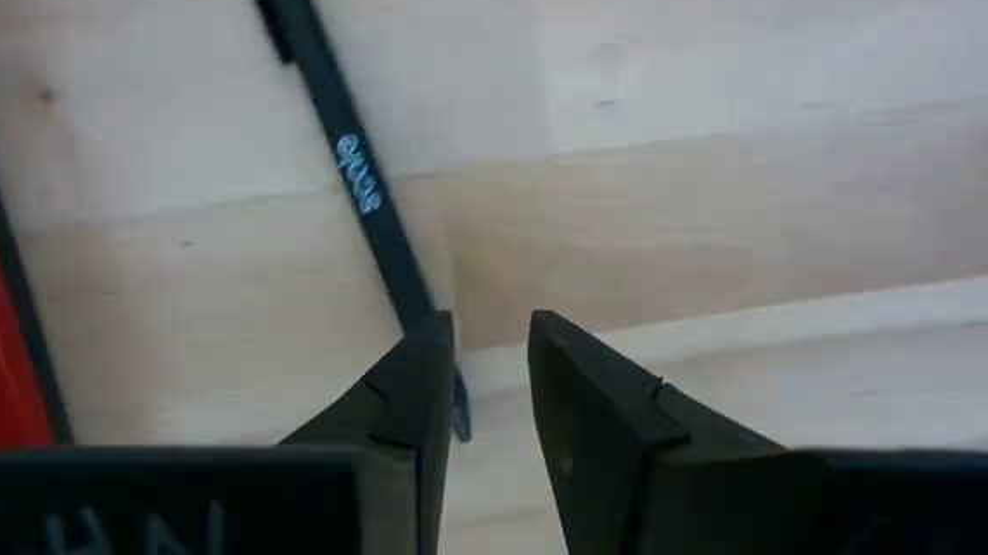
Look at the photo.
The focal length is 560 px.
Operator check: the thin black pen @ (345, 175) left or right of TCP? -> left
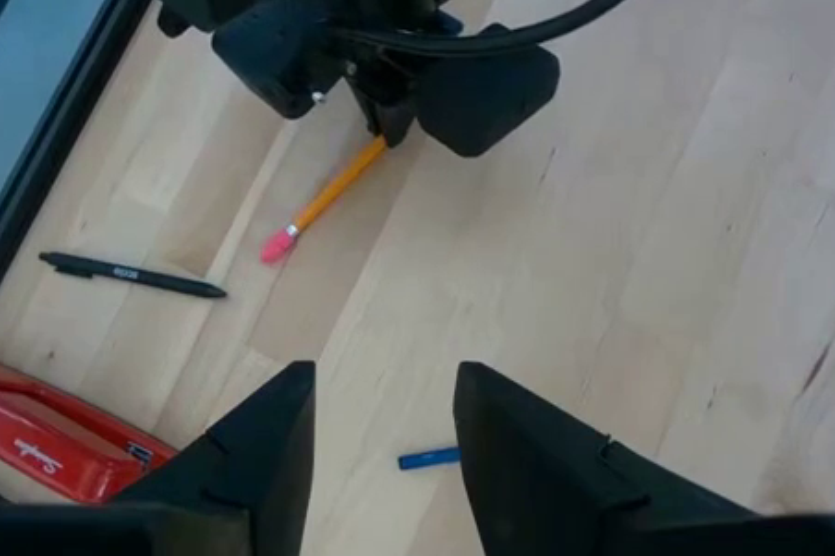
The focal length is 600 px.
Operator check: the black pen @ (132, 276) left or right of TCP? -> left
